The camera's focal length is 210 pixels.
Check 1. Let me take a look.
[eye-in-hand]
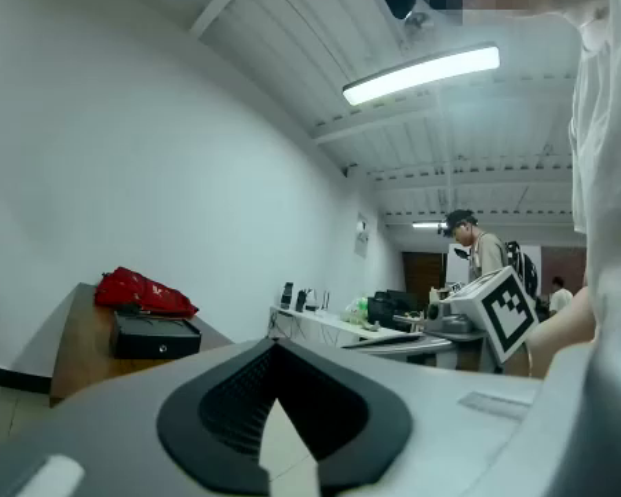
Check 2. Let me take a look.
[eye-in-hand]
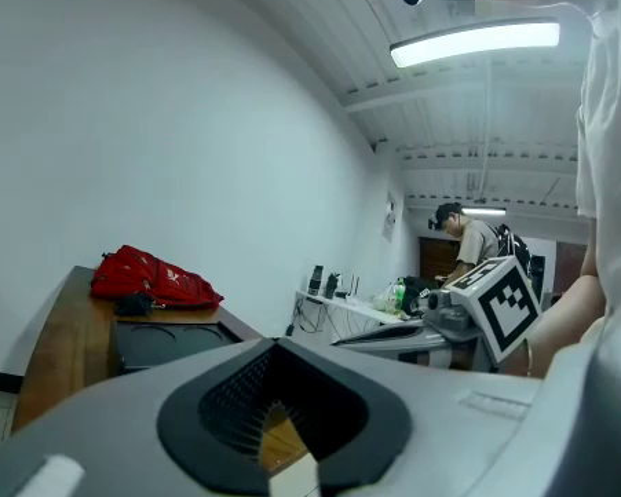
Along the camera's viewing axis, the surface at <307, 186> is 1.66m out.
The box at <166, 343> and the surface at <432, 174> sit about 3.99m from each other.
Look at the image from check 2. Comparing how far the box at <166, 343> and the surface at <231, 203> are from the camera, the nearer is the box at <166, 343>.
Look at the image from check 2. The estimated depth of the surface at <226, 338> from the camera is 0.40m.
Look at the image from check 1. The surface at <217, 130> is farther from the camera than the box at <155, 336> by 0.91m.
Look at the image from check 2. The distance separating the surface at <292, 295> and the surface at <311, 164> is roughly 1.09m.
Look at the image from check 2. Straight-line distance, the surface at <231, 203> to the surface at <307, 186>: 0.73m.
